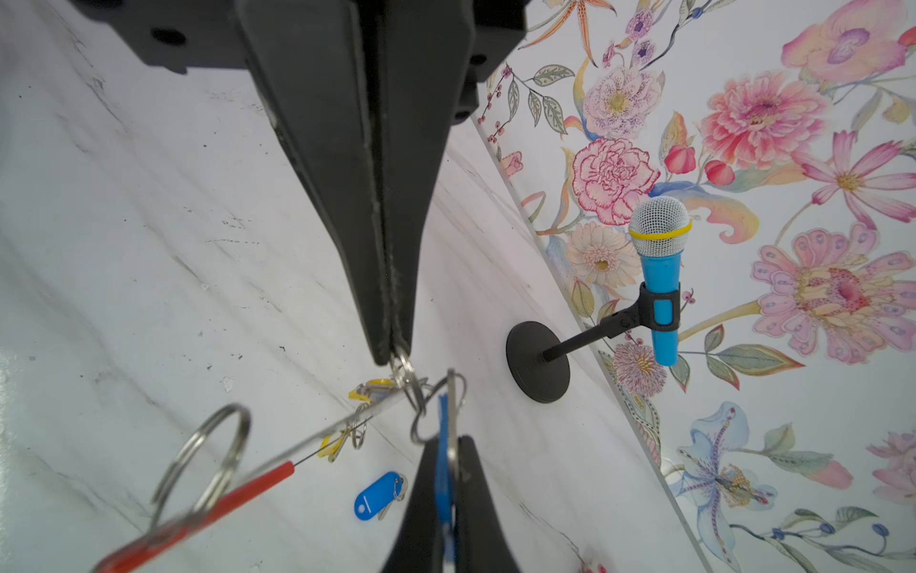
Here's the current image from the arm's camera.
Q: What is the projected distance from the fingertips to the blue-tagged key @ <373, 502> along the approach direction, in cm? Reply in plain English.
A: In the gripper's forward direction, the gap from the tips to the blue-tagged key @ <373, 502> measures 11.8 centimetres.
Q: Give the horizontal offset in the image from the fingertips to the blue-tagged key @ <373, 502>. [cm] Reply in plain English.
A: To line the gripper up with the blue-tagged key @ <373, 502>, it needs to move 6.6 centimetres left.
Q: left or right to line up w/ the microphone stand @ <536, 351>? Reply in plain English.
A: The microphone stand @ <536, 351> is positioned to the gripper's right.
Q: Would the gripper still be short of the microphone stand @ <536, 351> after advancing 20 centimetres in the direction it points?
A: yes
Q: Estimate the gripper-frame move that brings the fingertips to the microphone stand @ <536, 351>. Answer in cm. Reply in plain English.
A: The TCP reaches the microphone stand @ <536, 351> after a tool-frame translation of 14.1 centimetres right, 23.3 centimetres down and 32.0 centimetres forward.
